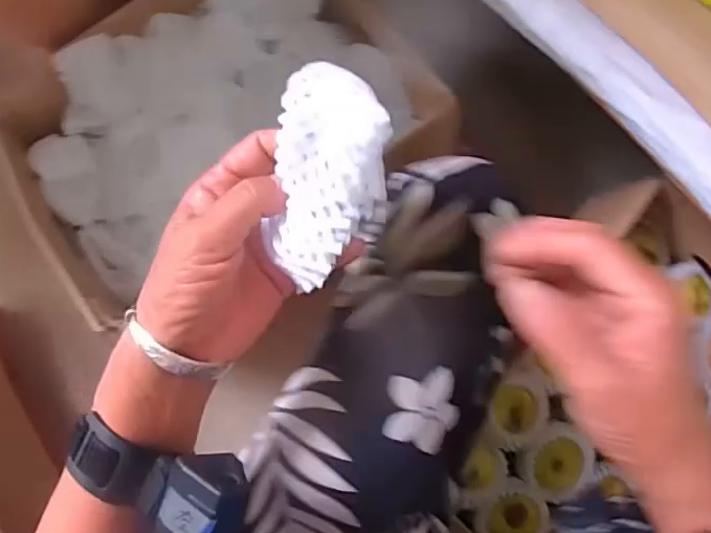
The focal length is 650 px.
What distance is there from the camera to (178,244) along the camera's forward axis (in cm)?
26.8

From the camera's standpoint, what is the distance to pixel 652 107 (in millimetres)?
426

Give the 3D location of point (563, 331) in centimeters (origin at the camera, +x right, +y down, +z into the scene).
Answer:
(8.0, 2.5, 23.9)

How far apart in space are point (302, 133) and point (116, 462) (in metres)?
0.171

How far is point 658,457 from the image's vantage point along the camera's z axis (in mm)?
229

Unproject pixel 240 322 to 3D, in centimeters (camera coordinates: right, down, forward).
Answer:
(-5.4, 2.7, 30.0)

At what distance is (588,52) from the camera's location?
0.428 metres

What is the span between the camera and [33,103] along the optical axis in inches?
21.27

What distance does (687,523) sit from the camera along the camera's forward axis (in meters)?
0.240

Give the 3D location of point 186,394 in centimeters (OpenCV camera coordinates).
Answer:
(-7.8, 5.9, 28.7)

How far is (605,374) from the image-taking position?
233 millimetres

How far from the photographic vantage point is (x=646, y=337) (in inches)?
9.00

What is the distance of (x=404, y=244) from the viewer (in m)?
0.347
